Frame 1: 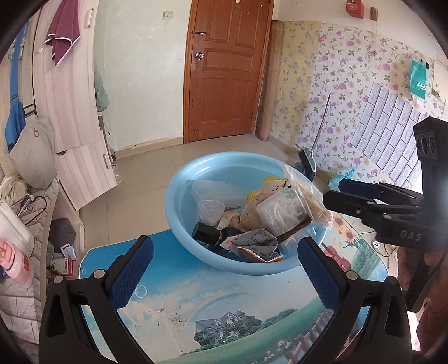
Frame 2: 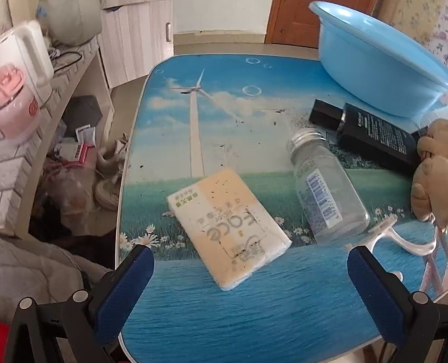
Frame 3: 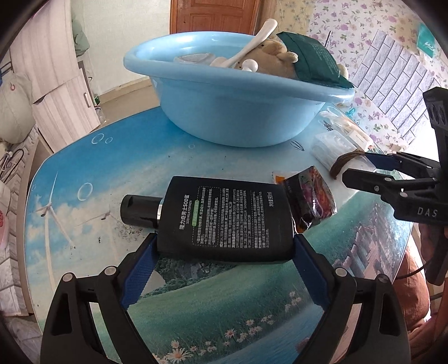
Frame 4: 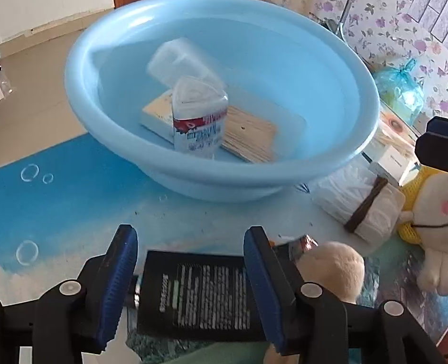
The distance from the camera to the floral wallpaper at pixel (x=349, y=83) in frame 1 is 3 ft.
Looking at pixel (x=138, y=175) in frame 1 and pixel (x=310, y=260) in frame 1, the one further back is pixel (x=138, y=175) in frame 1.
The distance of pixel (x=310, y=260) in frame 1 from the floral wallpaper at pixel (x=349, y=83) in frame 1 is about 5 ft.
